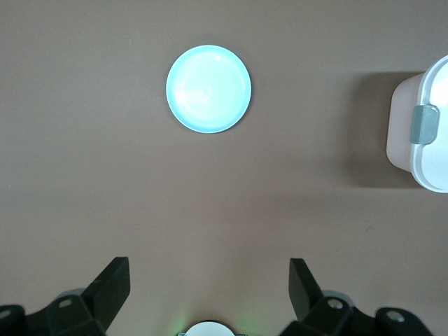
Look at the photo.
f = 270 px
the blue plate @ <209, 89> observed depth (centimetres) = 59.9
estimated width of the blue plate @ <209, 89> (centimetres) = 18.7
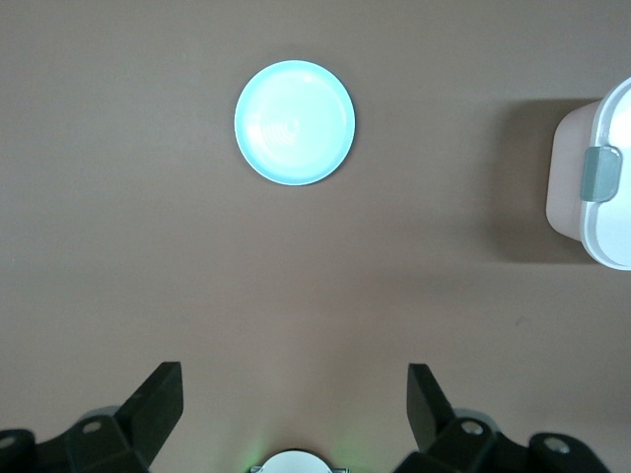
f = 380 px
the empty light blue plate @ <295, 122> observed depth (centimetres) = 59.5
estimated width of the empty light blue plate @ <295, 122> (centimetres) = 18.7
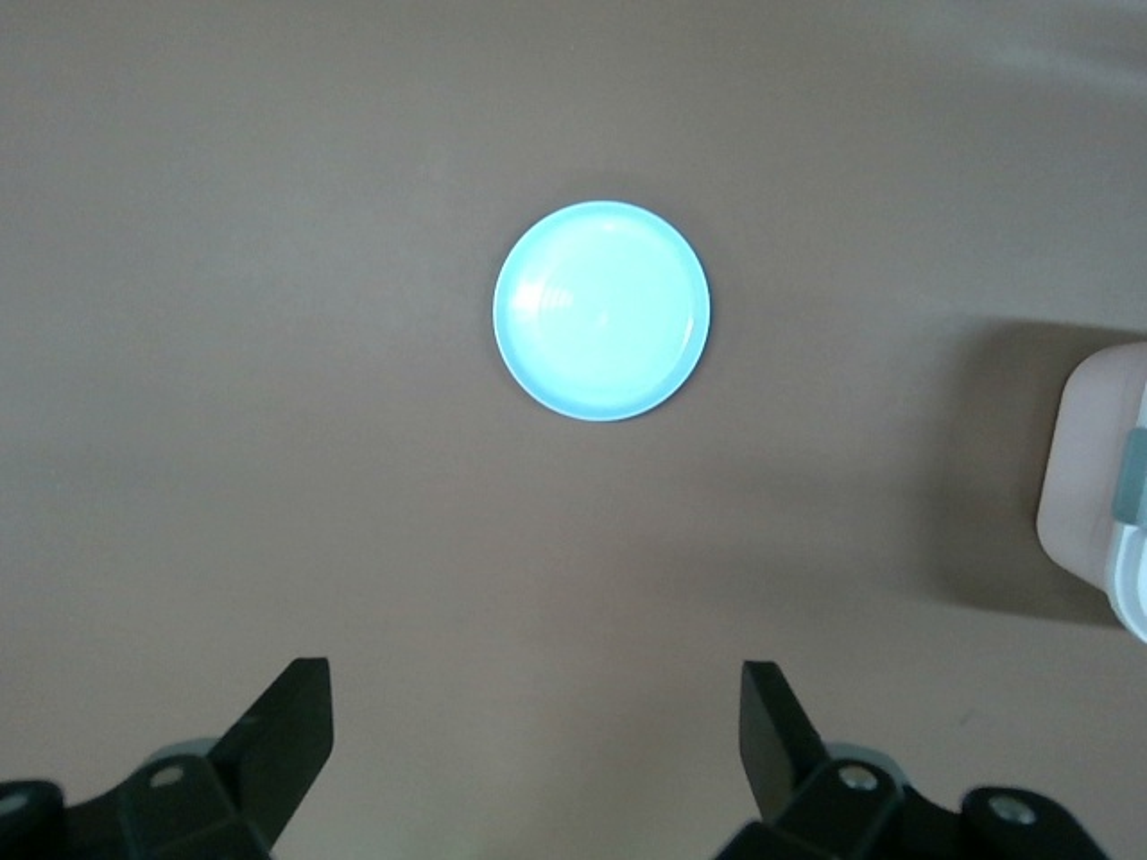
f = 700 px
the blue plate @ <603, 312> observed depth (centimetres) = 60.6
